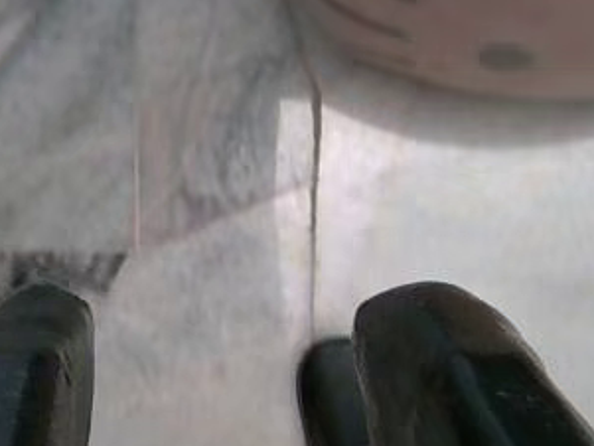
Can you tell how far point [437, 322] is from the camera, in metres?
0.088 metres

Using depth, how far is point [298, 441] from point [20, 123], in metres?
0.339 metres

Please report the distance between the lens and point [407, 115]. In metres, please.
0.643 metres

